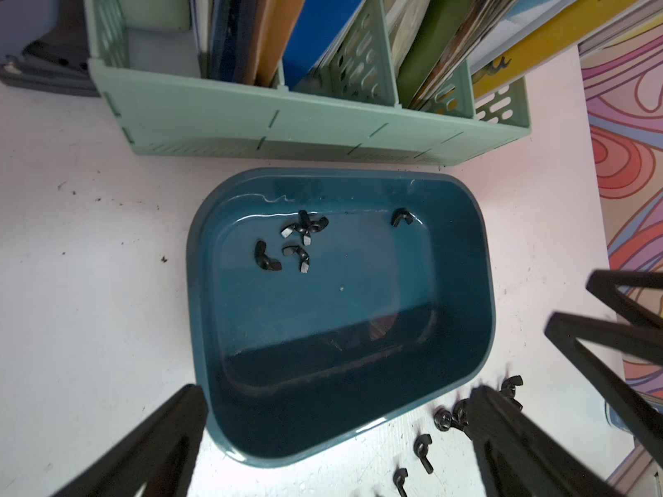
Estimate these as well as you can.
Prompt: Along the viewing direction, how far away is the scuffed matt white table @ (43, 258)? [cm] Answer in a sentence.
Response: The depth at the scuffed matt white table @ (43, 258) is 17.0 cm.

Prompt: If I'm looking through this camera, how far away is the spot at (557, 123)? [cm] Answer in a sentence.
Response: Judging by eye, the spot at (557, 123) is 45.1 cm from the camera.

Prompt: Report the depth value at the matt mint plastic file holder @ (281, 129). [cm] Answer in a sentence.
Response: The distance between the lens and the matt mint plastic file holder @ (281, 129) is 18.2 cm.

Prompt: Has the spot at (239, 60) got more than 40 cm of space between it and the camera?
Response: No.

Prompt: Work out how far the matt mint plastic file holder @ (281, 129) is from the scuffed matt white table @ (43, 258). [cm] Answer in a sentence.
Response: A straight line from the matt mint plastic file holder @ (281, 129) to the scuffed matt white table @ (43, 258) would be 16.2 cm long.

Prompt: Which of the spot at (205, 175) and the spot at (537, 434) is at the greater distance from the camera? Answer in a sentence.
Response: Between the spot at (537, 434) and the spot at (205, 175), the one that lies farther from the camera is the spot at (205, 175).

